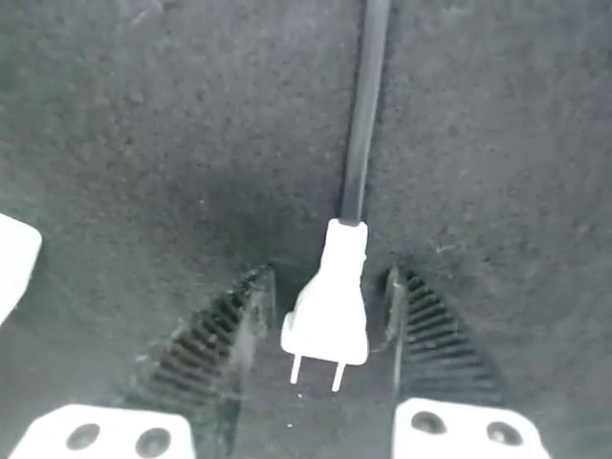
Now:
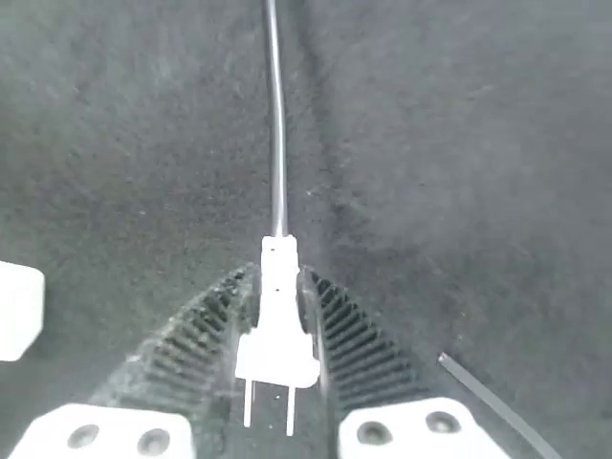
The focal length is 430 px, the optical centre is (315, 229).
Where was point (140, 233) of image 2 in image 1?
[191, 228]
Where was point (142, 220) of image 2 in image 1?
[200, 214]
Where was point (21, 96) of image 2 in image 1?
out of view
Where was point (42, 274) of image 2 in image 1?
[40, 236]
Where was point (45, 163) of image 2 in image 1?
[80, 99]
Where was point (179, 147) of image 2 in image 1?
[286, 141]
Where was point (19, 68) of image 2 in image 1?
out of view
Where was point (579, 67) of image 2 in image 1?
out of view
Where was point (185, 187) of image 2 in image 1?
[273, 193]
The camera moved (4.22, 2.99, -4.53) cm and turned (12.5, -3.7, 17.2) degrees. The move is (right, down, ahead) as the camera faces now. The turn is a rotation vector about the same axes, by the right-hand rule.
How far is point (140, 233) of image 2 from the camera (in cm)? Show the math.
Same point in image 1: (191, 228)
Lens distortion: small
Without the rotation = (191, 228) rotated by (-12.5, 3.7, -17.2) degrees = (236, 355)
Shift in y = 355 - 233 = 122 px
Pixels from centre = 355 - 229 = 126 px
Depth = (focal length · move down - pixels from centre · move ahead) / shift = (430 · 2.99 - 126 · (-4.53)) / 122 = (1285.7 - (-570.78)) / 122 = 1856.48 / 122 = 15.2 cm
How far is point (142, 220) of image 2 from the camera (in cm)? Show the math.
Same point in image 1: (200, 214)
Lens distortion: small
Without the rotation = (200, 214) rotated by (-12.5, 3.7, -17.2) degrees = (241, 338)
Shift in y = 338 - 220 = 118 px
Pixels from centre = 338 - 229 = 109 px
Depth = (focal length · move down - pixels from centre · move ahead) / shift = (430 · 2.99 - 109 · (-4.53)) / 118 = (1285.7 - (-493.77)) / 118 = 1779.47 / 118 = 15.1 cm
